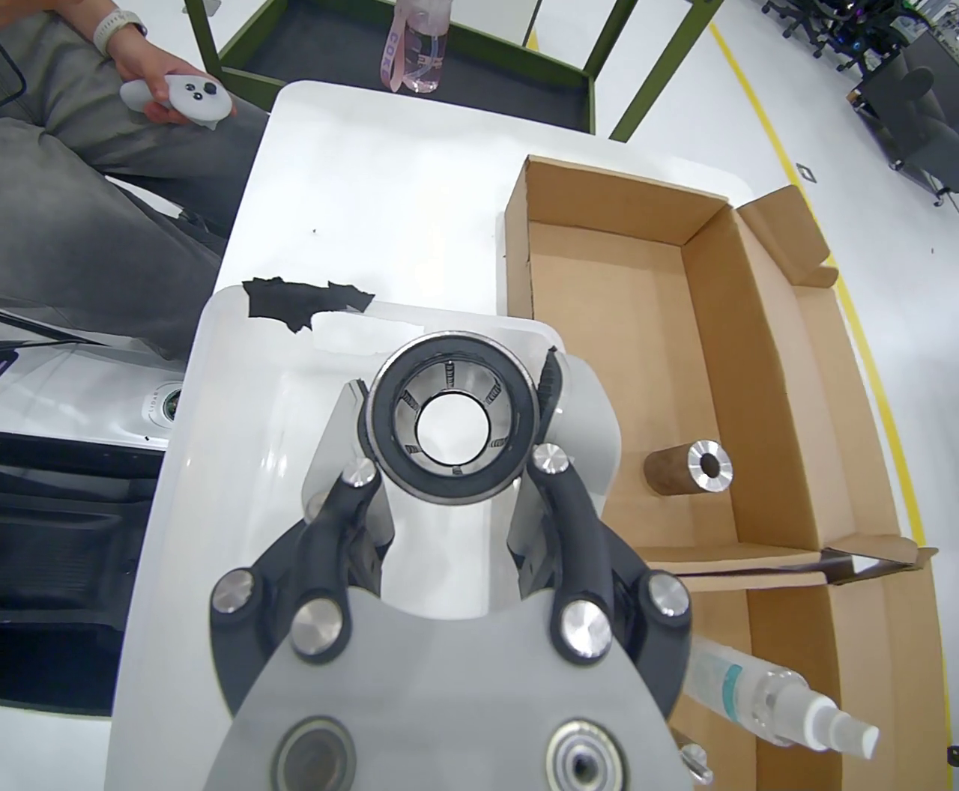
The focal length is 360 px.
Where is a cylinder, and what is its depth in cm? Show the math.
Location: (694, 468)
Endpoints: (686, 444), (689, 494)
Span in pixels = √((689 − 686)² + (494 − 444)²) = 50 px
Real span ≈ 3.7 cm
Depth = focal length × real span / span in pixels = 360 × 3.7 / 50 = 26.6 cm
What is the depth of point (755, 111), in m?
1.807
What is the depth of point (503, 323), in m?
0.211
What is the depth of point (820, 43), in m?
2.546
